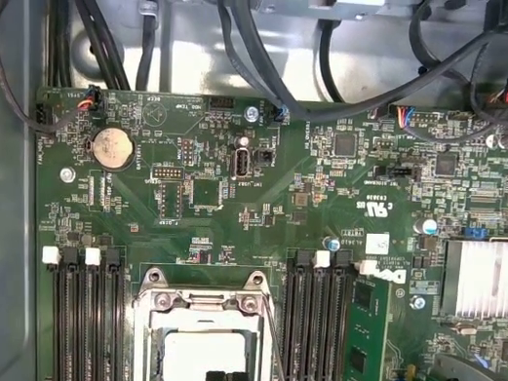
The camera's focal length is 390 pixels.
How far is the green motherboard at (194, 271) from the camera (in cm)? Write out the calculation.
Real span ≈ 22.5 cm
Endpoints: (38, 273), (446, 270)
Apparent span = √((446 - 38)² + (273 - 270)²) = 408 px
Depth = focal length × real span / apparent span = 390 × 22.5 / 408 = 21.5 cm
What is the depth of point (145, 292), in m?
0.20
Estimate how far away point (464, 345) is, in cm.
22.3
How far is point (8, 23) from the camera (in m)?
0.17
